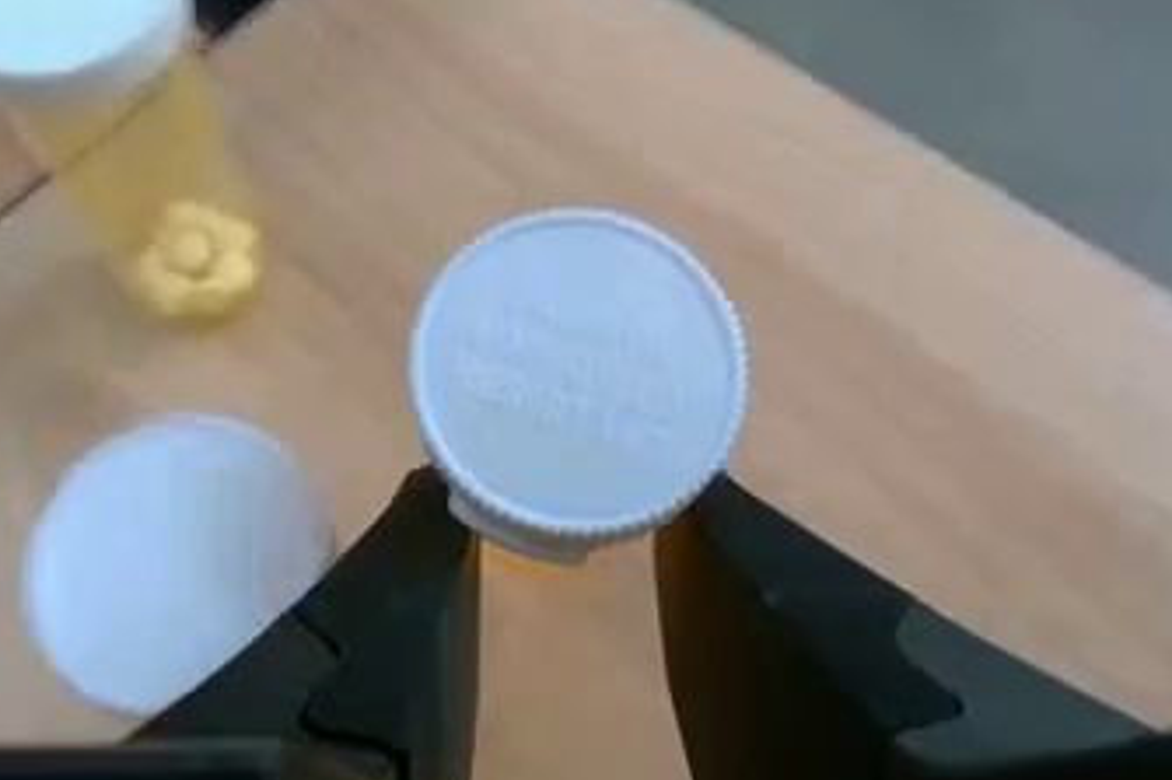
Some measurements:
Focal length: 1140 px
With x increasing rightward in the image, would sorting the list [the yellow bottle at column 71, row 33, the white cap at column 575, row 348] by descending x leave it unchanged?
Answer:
no
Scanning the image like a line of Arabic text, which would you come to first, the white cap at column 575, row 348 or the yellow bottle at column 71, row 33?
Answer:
the white cap
